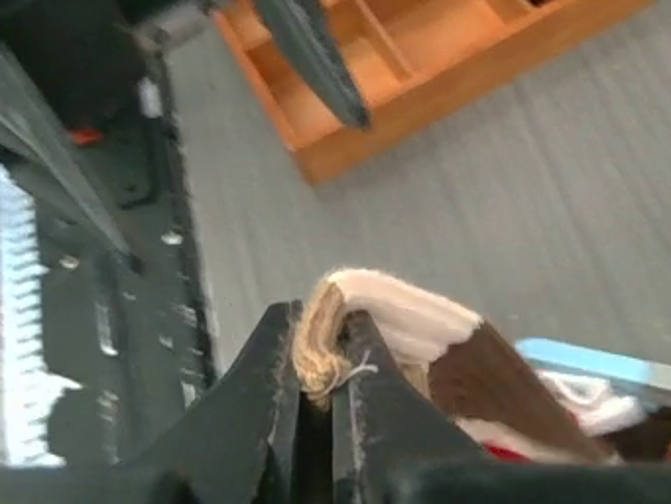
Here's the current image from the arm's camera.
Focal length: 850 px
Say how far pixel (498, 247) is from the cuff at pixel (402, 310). 373 mm
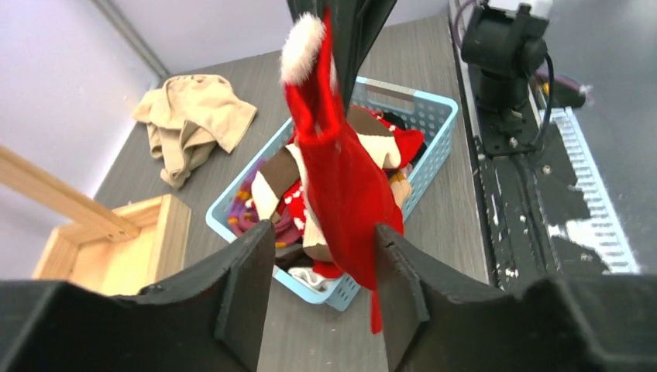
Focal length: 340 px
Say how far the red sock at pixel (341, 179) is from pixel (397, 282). 46 mm
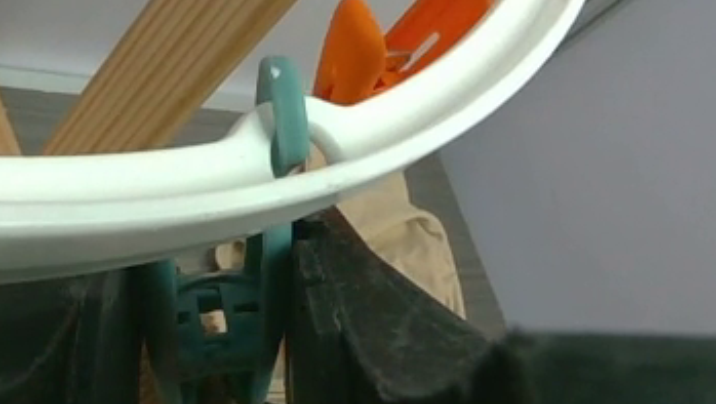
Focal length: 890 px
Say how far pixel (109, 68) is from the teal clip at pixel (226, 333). 293 mm
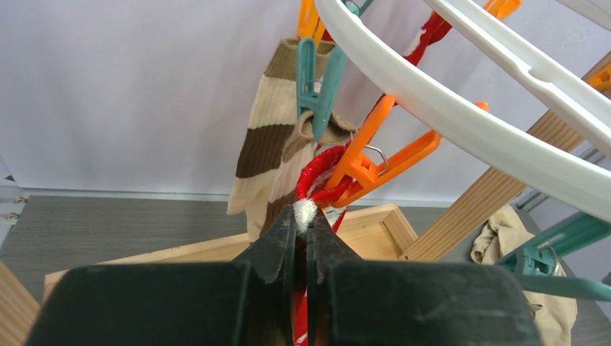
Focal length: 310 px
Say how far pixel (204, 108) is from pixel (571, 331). 805 mm
